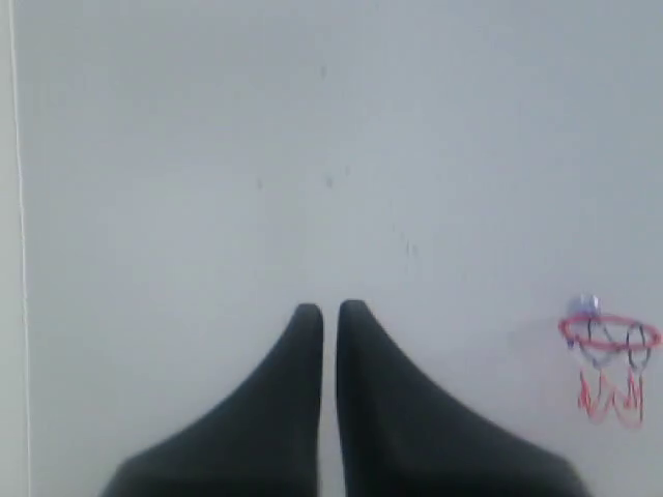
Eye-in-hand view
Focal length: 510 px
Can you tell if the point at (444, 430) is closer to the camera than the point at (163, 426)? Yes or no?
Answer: Yes
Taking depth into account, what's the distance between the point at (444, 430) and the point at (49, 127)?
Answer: Approximately 0.722 meters
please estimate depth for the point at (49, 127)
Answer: Approximately 0.663 meters
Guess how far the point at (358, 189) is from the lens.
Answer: Approximately 0.657 meters
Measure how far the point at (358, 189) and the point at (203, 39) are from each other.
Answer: Approximately 0.272 meters
